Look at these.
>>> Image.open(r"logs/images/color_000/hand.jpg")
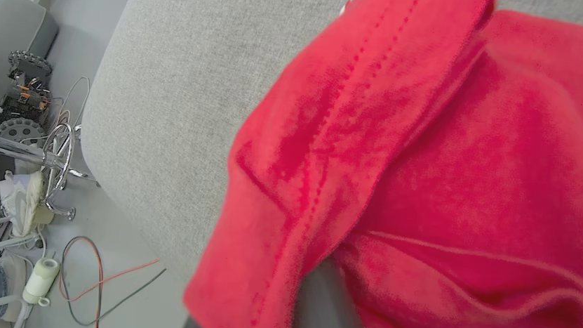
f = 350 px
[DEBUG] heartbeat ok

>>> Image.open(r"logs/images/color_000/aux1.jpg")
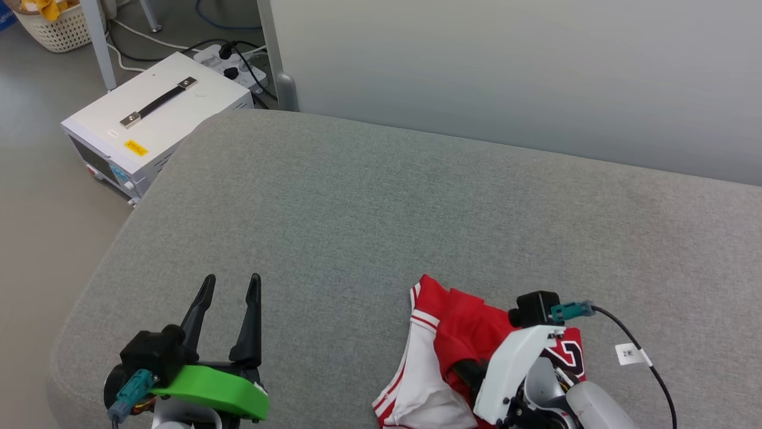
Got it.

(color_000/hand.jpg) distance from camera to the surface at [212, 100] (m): 0.230
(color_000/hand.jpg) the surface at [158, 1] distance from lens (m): 0.329
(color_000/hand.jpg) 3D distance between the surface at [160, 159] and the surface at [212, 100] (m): 0.073
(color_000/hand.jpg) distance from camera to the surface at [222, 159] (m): 0.211
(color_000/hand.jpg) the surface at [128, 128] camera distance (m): 0.310
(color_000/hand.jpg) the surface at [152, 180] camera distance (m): 0.268
